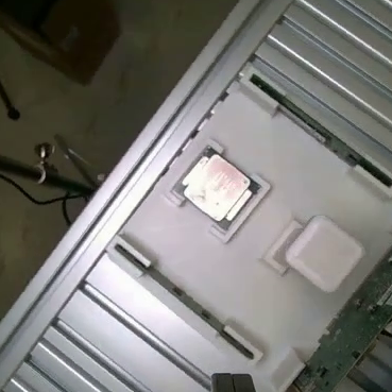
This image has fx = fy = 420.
Before I do anything, I need to know how wide the square silver processor chip @ (217,186) is. Answer in inches. Just the number. -> 2.1
Which one is farther, camera-wise: the ram @ (318,127) or the raised white square block @ (320,251)? -> ram
depth of the square silver processor chip @ (217,186)
Answer in inches. Just the number. -> 12.9
Say the depth of the flat white plastic fixture tray @ (288,196). Answer in inches. Just the number. -> 13.2
